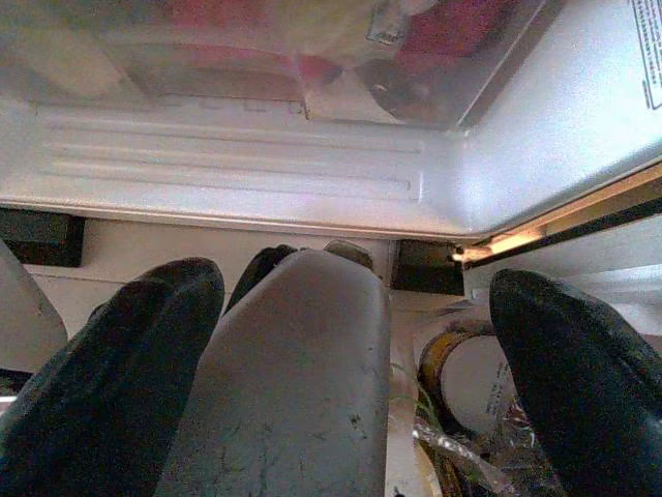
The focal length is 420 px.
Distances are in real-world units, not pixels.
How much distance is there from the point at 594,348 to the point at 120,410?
75 millimetres

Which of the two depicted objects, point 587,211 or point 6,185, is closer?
point 587,211

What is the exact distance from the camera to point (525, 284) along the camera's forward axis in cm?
8.9

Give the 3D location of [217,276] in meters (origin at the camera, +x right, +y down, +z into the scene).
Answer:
(-0.027, 0.008, 0.100)

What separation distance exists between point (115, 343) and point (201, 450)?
0.120 feet

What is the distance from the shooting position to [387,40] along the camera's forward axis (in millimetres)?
378

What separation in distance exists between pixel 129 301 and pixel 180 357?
16 millimetres

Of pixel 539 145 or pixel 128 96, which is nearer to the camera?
pixel 539 145

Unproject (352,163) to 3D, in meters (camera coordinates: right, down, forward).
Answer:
(0.022, -0.085, 0.442)

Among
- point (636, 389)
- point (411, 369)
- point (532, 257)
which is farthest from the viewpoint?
point (411, 369)

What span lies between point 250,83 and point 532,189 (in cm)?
29.4

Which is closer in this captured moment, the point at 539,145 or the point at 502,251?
the point at 539,145

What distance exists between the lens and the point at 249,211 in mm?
445

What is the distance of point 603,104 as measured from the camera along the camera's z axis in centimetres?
23.5

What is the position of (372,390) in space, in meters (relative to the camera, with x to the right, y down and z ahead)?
(0.011, 0.040, 0.113)

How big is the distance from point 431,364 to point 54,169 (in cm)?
48.4

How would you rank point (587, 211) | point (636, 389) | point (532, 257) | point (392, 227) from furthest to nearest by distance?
point (392, 227), point (532, 257), point (587, 211), point (636, 389)

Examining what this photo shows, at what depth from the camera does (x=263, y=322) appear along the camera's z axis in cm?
12.9

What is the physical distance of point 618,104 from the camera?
0.22 meters

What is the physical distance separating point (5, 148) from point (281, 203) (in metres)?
0.31

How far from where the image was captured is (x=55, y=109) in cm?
45.2

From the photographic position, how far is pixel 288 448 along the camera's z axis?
0.295 feet

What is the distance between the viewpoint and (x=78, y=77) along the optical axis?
1.458 ft
